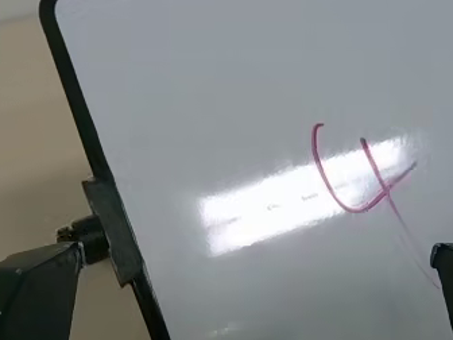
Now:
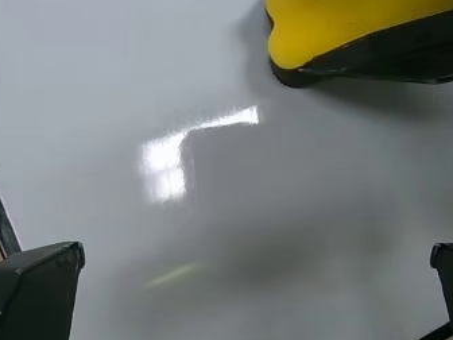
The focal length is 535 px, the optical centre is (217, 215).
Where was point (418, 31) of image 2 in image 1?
moved
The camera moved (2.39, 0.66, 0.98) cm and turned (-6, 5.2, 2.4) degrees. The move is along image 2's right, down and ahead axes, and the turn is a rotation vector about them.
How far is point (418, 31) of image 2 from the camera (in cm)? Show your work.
In image 1: it moved, so can't triangulate
Depth: about 13.5 cm
